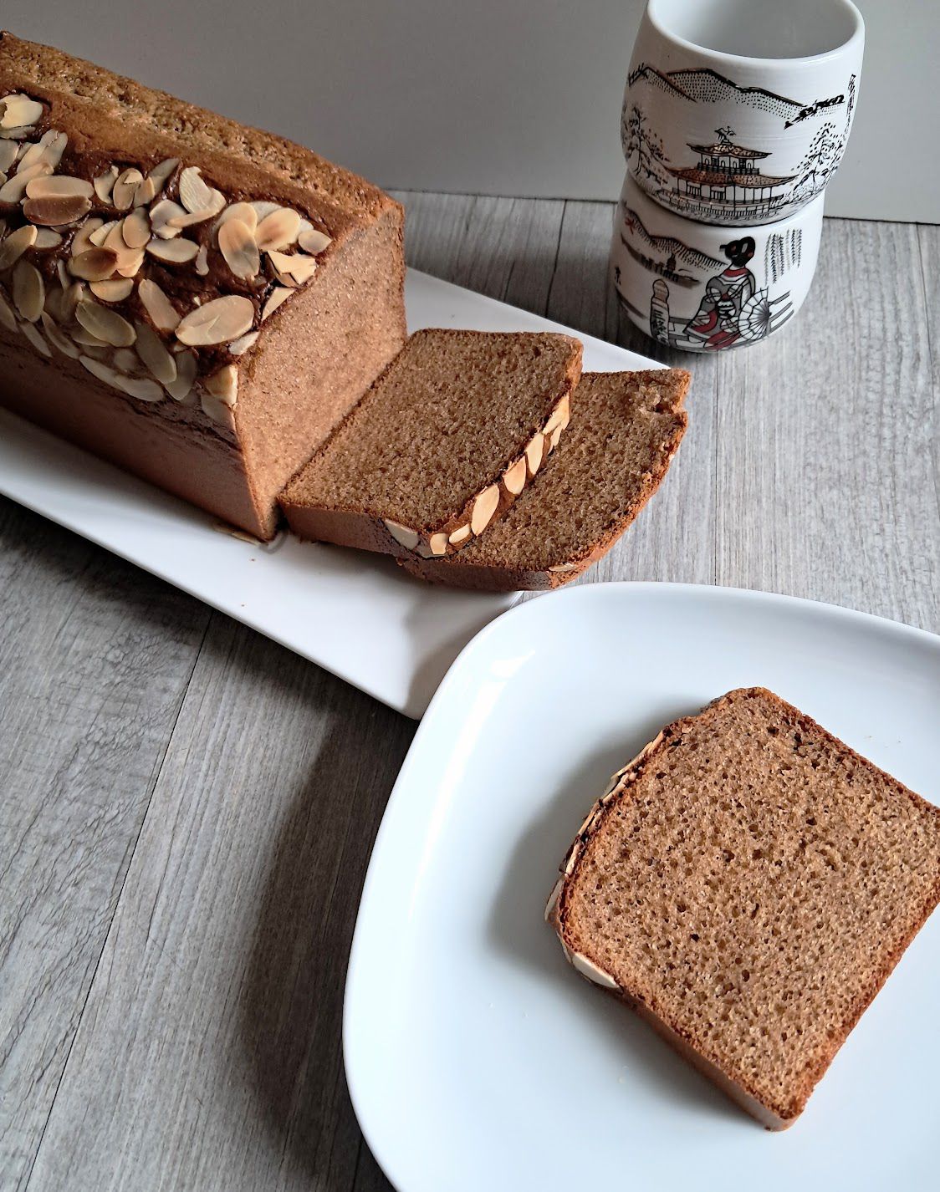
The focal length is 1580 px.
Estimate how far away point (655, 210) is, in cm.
53.1
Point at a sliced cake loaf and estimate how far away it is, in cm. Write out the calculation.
Pixel: (438, 442)
Opposite edges: (307, 537), (576, 342)
Size in the image = √((576 − 307)² + (537 − 342)²) = 332 px
Real size ≈ 11.0 cm
Distance = focal length × real size ÷ size in the image = 1580 × 11.0 ÷ 332 = 52.3 cm
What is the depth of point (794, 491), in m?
0.551
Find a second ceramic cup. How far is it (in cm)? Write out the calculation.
Pixel: (711, 273)
Opposite edges: (611, 266), (811, 280)
Size in the image = √((811 − 611)² + (280 − 266)²) = 200 px
Real size ≈ 6.9 cm
Distance = focal length × real size ÷ size in the image = 1580 × 6.9 ÷ 200 = 54.5 cm
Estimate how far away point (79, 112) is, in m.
0.503
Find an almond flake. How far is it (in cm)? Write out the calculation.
Pixel: (217, 322)
Opposite edges: (176, 336), (253, 308)
Size in the image = √((253 − 176)² + (336 − 308)²) = 82 px
Real size ≈ 2.4 cm
Distance = focal length × real size ÷ size in the image = 1580 × 2.4 ÷ 82 = 46.2 cm
